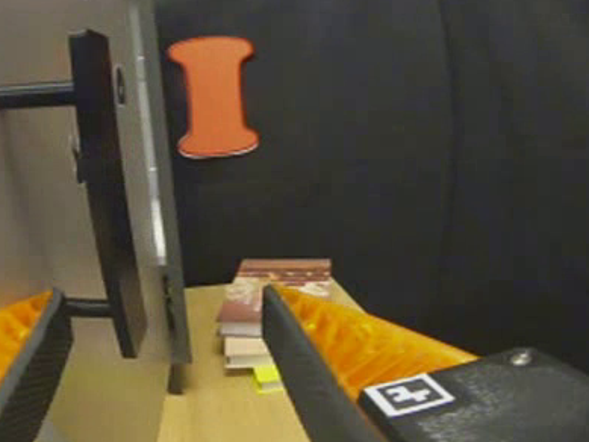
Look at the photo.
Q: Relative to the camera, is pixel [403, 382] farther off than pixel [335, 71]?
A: No
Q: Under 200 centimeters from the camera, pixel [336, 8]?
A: Yes
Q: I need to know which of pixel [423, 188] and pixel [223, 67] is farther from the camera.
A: Pixel [423, 188]
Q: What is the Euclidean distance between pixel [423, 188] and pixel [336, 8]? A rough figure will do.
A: 55 centimeters
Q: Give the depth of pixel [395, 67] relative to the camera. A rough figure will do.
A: 111 centimeters
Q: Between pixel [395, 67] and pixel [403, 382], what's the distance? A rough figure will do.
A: 113 centimeters
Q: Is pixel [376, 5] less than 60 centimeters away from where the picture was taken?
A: No
